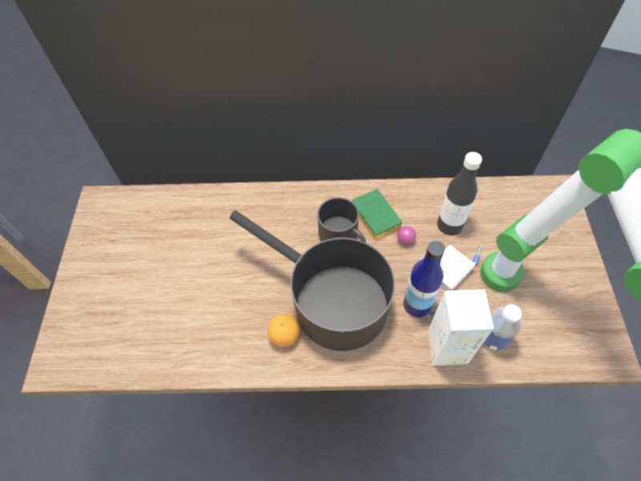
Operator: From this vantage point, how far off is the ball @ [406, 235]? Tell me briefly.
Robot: I'd say 109.7 centimetres.
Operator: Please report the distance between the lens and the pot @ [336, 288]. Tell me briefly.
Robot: I'd say 107.3 centimetres.
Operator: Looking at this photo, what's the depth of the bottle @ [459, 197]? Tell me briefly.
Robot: It's roughly 102.2 centimetres from the lens.
